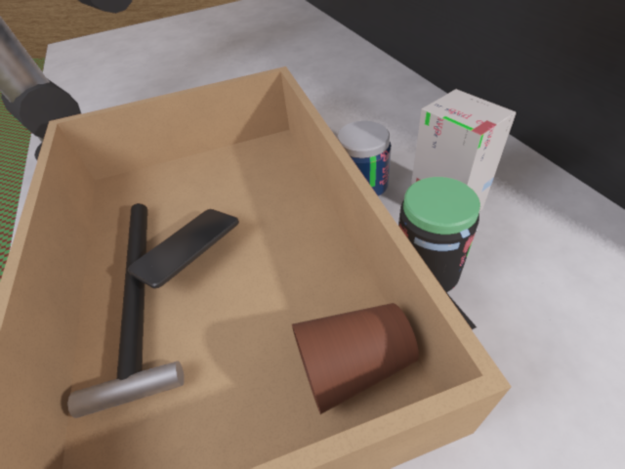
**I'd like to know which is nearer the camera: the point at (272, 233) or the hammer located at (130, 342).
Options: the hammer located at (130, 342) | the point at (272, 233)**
the hammer located at (130, 342)

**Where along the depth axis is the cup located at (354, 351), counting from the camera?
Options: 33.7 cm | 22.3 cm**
33.7 cm

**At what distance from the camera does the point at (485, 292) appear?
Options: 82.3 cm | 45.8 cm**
45.8 cm

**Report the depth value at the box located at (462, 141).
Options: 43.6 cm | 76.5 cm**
43.6 cm

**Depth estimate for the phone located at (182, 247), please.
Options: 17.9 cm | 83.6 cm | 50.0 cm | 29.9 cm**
50.0 cm

